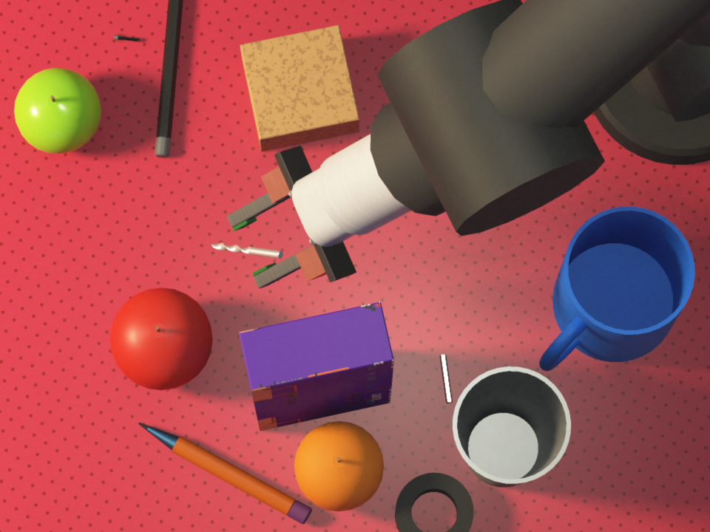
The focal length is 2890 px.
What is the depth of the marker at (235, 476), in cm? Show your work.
Real size ≈ 13.6 cm
Opposite edges: (138, 423), (308, 516)
Size in pixels = √((308 - 138)² + (516 - 423)²) = 194 px
Distance = focal length · real size / size in pixels = 2890 · 13.6 / 194 = 202.6 cm
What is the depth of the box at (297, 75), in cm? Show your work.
Real size ≈ 7.7 cm
Opposite edges: (289, 35), (311, 141)
Size in pixels = √((311 - 289)² + (141 - 35)²) = 108 px
Distance = focal length · real size / size in pixels = 2890 · 7.7 / 108 = 206.0 cm
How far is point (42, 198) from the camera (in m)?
2.07
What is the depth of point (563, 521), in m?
2.02
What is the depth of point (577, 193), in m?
2.07
